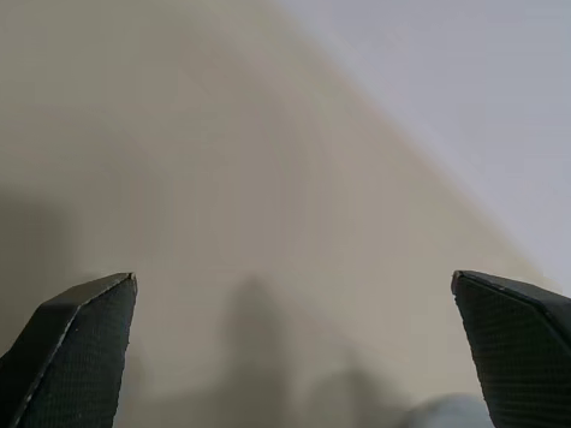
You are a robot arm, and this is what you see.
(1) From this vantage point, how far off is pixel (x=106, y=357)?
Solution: 82 mm
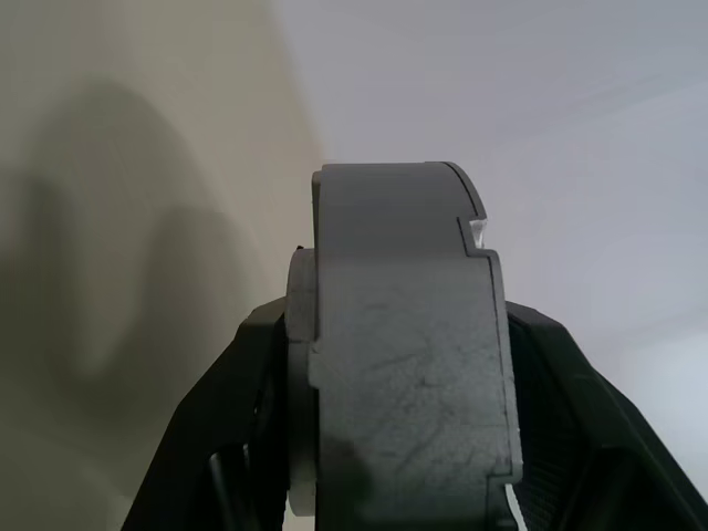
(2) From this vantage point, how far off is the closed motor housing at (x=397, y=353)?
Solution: 64 mm
